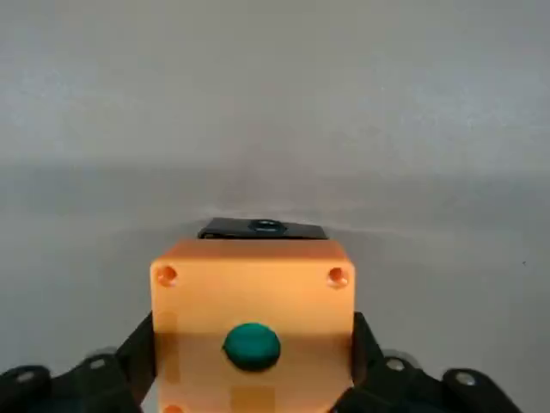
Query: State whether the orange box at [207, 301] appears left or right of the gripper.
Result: left
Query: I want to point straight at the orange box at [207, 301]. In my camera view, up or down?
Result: up
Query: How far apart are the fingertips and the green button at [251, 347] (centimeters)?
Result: 3.0 centimeters
